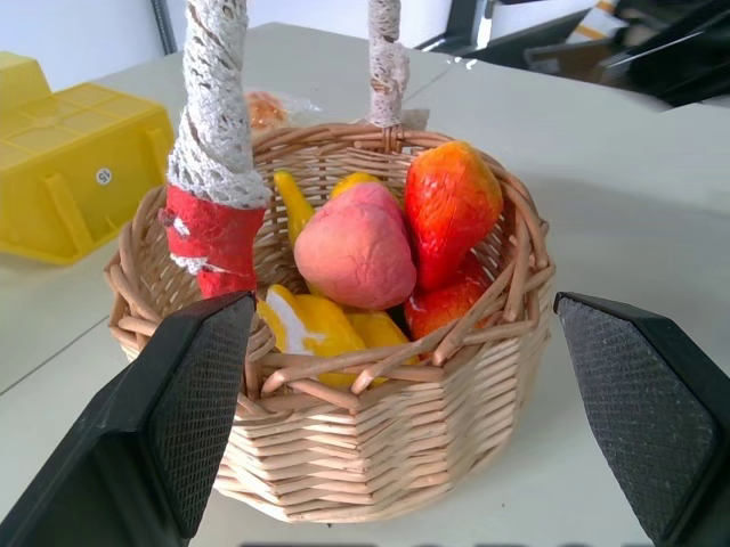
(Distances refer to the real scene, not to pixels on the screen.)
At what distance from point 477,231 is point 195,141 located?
13.9 cm

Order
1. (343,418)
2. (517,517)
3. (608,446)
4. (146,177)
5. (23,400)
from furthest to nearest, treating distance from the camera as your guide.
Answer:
(146,177), (23,400), (517,517), (343,418), (608,446)

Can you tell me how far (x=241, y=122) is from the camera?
11.0 centimetres

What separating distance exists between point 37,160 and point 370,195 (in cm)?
23.4

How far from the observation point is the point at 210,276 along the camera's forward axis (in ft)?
0.40

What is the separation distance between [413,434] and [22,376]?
238 millimetres

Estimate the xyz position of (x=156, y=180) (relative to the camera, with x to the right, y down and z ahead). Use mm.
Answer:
(-175, -80, 377)

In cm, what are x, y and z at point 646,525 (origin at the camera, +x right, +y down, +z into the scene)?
(4.5, 4.0, 7.2)

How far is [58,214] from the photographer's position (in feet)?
1.04

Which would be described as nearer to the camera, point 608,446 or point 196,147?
point 608,446

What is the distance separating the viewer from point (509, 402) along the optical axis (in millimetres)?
182

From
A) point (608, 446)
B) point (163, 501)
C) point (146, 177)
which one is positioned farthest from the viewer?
point (146, 177)

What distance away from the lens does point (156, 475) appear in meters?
0.06

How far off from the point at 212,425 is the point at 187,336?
1.6 cm

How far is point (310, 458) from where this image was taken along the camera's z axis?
0.514 feet

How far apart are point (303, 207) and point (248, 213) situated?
0.521 ft

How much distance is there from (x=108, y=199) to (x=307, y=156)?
175 millimetres

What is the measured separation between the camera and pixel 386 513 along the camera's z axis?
0.18 meters

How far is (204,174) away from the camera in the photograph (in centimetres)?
10.8

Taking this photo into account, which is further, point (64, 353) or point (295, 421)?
point (64, 353)

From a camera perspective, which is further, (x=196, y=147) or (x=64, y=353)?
(x=64, y=353)

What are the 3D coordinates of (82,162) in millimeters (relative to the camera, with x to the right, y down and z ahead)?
(-203, -82, 320)

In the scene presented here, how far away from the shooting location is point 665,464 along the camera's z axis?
67 millimetres
